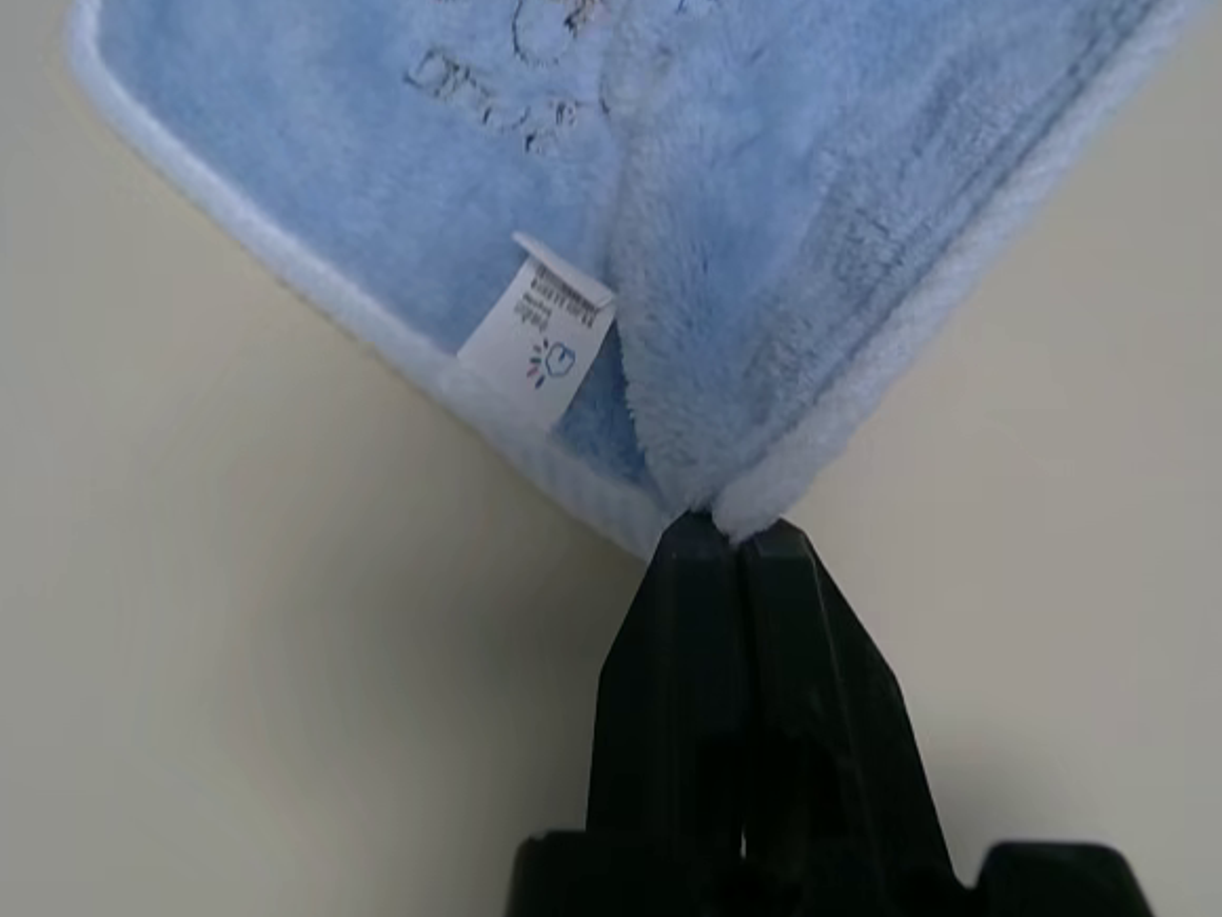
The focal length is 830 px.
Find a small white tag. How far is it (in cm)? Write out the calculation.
Location: (534, 332)
Opposite edges: (505, 395), (570, 265)
Size in the image = sqrt((570 - 505)**2 + (395 - 265)**2) = 145 px
True size ~ 2.4 cm
Distance from the camera = focal length * true size / size in the image = 830 * 2.4 / 145 = 13.7 cm
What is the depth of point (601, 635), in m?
0.146
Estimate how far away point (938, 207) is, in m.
0.124
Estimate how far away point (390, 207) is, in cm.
14.8
